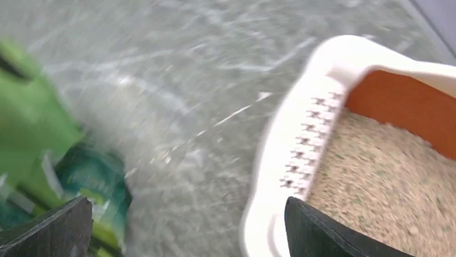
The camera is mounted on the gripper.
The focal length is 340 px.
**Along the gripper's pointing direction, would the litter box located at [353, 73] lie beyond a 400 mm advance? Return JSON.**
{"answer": false}

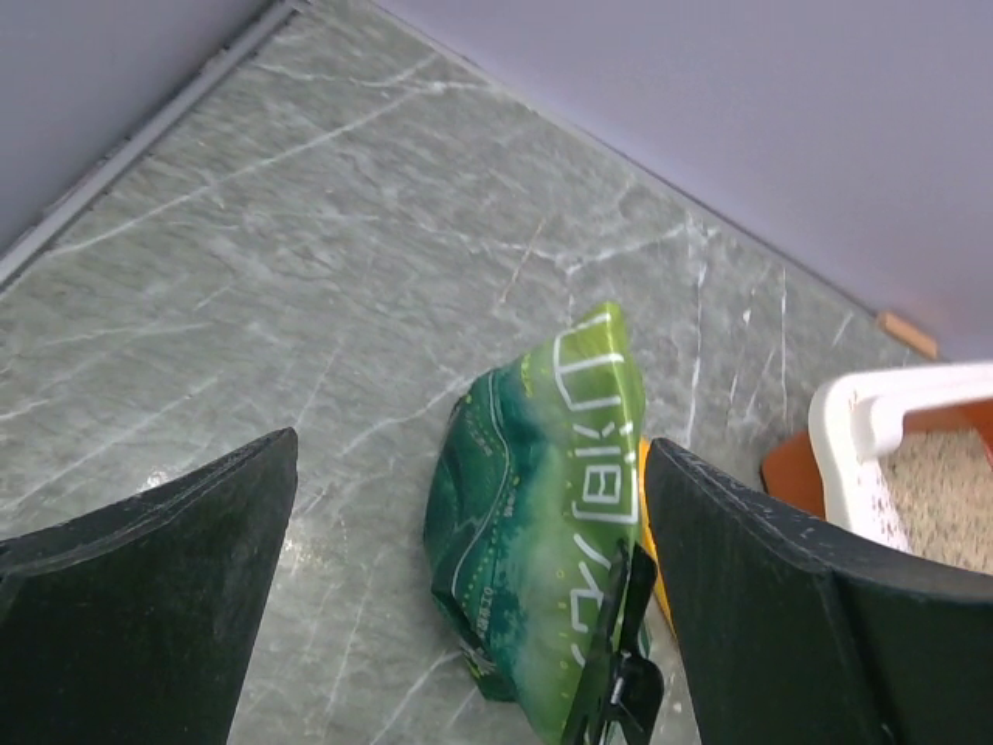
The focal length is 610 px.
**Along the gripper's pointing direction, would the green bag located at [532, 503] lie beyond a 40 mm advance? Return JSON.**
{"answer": true}

